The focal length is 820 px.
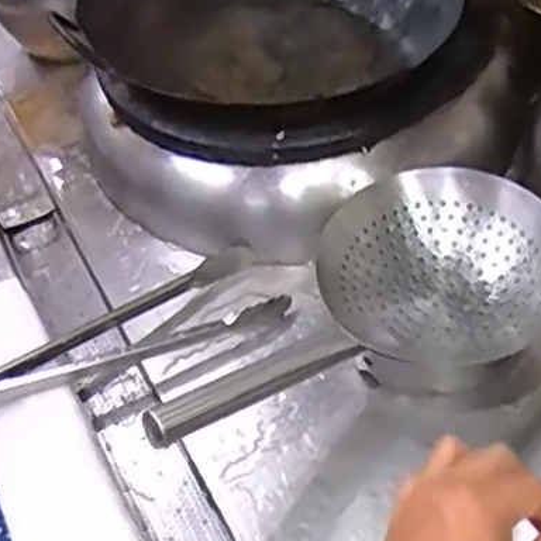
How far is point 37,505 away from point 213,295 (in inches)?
11.36

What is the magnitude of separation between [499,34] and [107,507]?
0.64 m

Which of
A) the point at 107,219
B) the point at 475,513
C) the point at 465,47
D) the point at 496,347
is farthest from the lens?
the point at 107,219

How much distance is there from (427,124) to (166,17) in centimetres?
38.7

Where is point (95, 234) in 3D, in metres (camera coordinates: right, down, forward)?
(-0.207, -0.043, 0.973)

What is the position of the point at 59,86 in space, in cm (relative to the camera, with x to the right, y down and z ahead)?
(-29.9, -26.1, 116.5)

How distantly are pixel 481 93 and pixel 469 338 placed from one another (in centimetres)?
28.3

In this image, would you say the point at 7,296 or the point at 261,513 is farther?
the point at 7,296

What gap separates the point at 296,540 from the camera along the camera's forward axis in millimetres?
715

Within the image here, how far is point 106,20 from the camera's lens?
1006 mm

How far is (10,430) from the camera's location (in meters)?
0.75

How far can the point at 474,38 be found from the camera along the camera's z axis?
0.89 metres

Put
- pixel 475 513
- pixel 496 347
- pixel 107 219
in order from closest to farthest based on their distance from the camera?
pixel 475 513, pixel 496 347, pixel 107 219

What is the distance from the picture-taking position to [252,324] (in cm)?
83.9

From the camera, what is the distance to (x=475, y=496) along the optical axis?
415 millimetres

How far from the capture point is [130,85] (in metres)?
0.89

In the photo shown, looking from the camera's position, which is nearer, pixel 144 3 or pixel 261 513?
pixel 261 513

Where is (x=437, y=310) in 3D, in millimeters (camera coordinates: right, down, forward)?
(165, 40, 811)

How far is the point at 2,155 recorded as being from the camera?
3.548 ft

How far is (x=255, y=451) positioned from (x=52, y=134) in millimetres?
560

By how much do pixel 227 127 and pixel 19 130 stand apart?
0.39 m

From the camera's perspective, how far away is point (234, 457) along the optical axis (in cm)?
75.5
